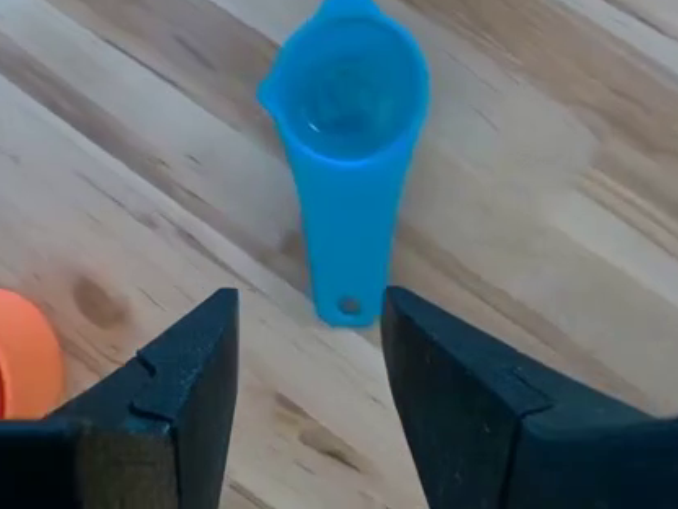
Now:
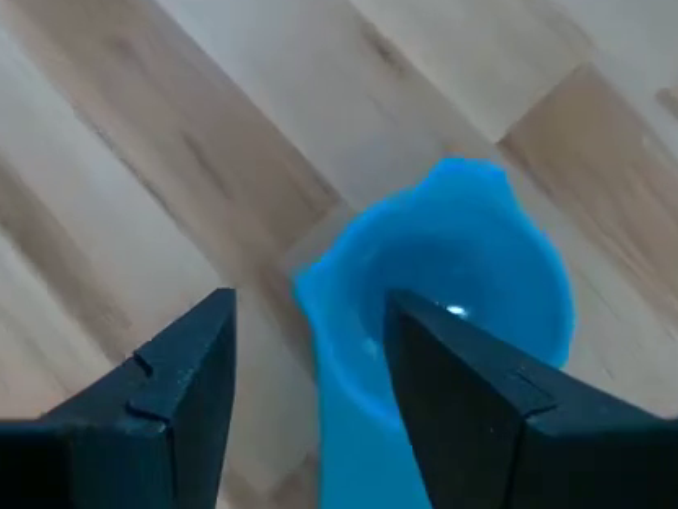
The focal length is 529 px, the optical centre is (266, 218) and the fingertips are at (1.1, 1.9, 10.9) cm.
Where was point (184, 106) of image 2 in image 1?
[172, 18]
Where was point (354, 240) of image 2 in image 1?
[285, 60]
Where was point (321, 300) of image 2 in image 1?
[276, 102]
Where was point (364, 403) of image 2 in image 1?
[319, 157]
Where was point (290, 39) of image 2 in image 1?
out of view
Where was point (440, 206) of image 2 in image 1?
[330, 24]
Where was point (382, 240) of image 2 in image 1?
[303, 57]
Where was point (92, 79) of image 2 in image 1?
[110, 18]
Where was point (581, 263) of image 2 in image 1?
[450, 51]
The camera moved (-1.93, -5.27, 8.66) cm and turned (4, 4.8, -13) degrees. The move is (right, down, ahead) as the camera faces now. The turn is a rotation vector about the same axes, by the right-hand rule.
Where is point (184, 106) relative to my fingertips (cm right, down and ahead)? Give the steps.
In image 1: (172, 18)
Lens distortion: small
Without the rotation = (172, 18) rotated by (-4, -4.8, 13) degrees = (172, 36)
Disparity in y = 36 − 106 = -70 px
Pixels from centre = 36 − 218 = -182 px
Depth = (focal length × move down − pixels from centre × move ahead) / disparity = (529 × (-5.27) − (-182) × 8.66) / (-70) = (-2787.83 − (-1576.12)) / (-70) = -1211.71 / (-70) = 17.3 cm
Right of the camera = (x − centre x) × depth / focal length = (184 − 266) × 17.3 / 529 = -2.7 cm
Down from the camera = (y − centre y) × depth / focal length = (106 − 218) × 17.3 / 529 = -3.7 cm
From the fingertips = (right, down, depth) − fingertips = (-2.7, -3.7, 17.3) − (1.1, 1.9, 10.9) = (-3.8, -5.6, 6.4) cm
If I closed now, would that point be between the fingertips? no
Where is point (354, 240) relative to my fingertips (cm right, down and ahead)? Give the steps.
In image 1: (285, 60)
Lens distortion: small
Without the rotation = (285, 60) rotated by (-4, -4.8, 13) degrees = (271, 103)
Disparity in y = 103 − 240 = -137 px
Pixels from centre = 103 − 218 = -115 px
Depth = (focal length × move down − pixels from centre × move ahead) / disparity = (529 × (-5.27) − (-115) × 8.66) / (-137) = (-2787.83 − (-995.9)) / (-137) = -1791.93 / (-137) = 13.1 cm
Right of the camera = (x − centre x) × depth / focal length = (354 − 266) × 13.1 / 529 = 2.2 cm
Down from the camera = (y − centre y) × depth / focal length = (240 − 218) × 13.1 / 529 = 0.5 cm
From the fingertips = (right, down, depth) − fingertips = (2.2, 0.5, 13.1) − (1.1, 1.9, 10.9) = (1.1, -1.4, 2.2) cm
If I closed now, would that point be between the fingertips? no
